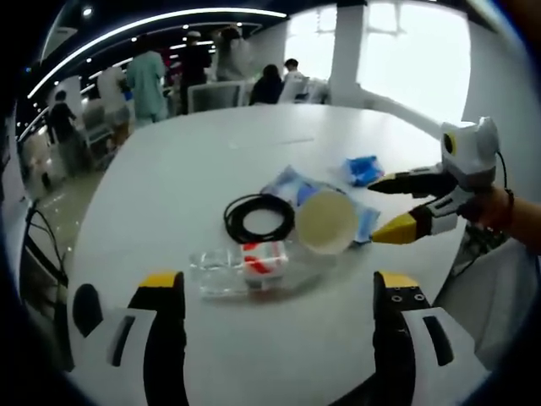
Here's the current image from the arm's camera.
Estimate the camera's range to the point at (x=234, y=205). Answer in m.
0.317 m
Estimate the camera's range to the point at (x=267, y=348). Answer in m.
0.145 m
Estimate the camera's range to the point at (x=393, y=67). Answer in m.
1.580 m
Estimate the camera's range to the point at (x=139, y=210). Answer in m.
0.284 m
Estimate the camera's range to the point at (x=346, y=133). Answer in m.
0.707 m
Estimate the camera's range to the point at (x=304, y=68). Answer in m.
3.095 m
